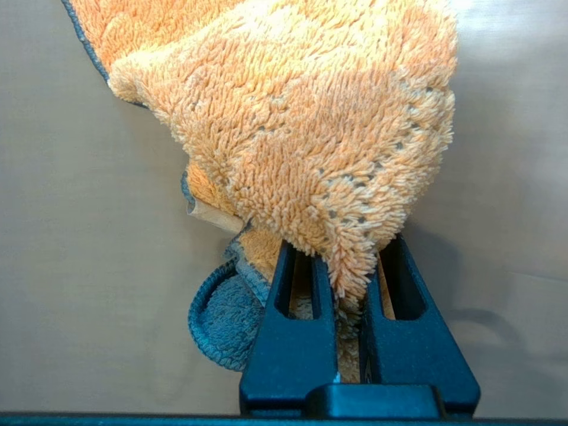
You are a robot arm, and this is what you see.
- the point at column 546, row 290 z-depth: 0.16 metres
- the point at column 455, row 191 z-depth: 0.17 metres
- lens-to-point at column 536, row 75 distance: 0.15 metres
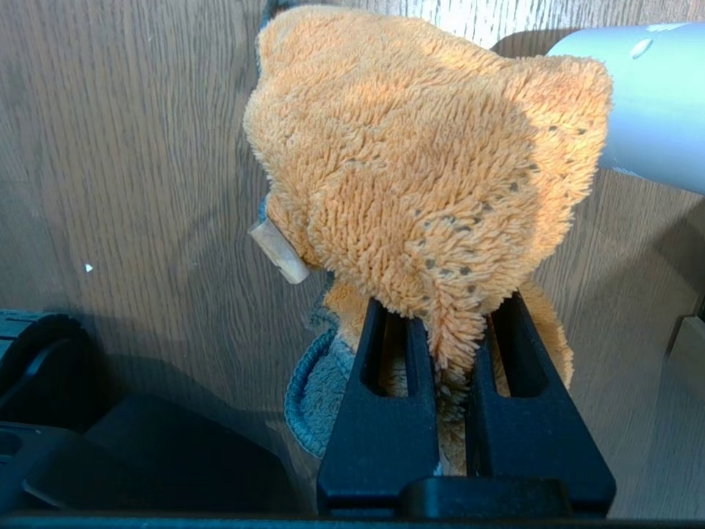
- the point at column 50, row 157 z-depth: 0.44 metres
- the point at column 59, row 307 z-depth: 0.50 metres
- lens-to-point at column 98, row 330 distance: 0.50 metres
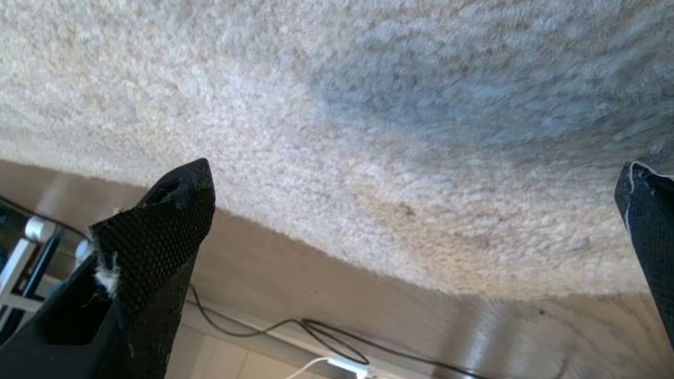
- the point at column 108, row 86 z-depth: 0.23 metres
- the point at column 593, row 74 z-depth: 0.11 metres
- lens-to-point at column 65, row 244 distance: 1.25 metres
